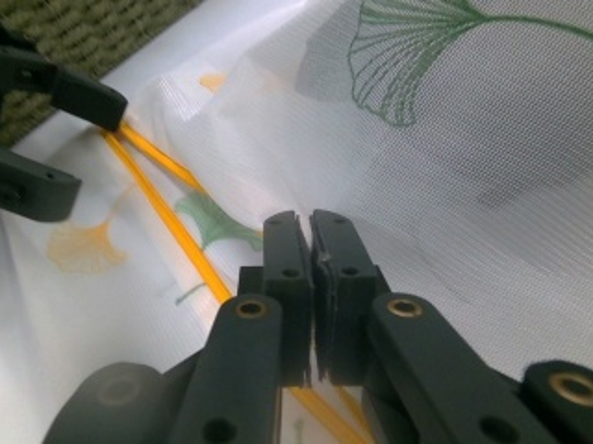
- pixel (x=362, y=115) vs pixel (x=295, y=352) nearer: Pixel (x=295, y=352).
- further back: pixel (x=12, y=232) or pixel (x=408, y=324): Pixel (x=12, y=232).
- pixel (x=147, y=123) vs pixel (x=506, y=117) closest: Pixel (x=506, y=117).
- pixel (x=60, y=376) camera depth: 15.5 cm.
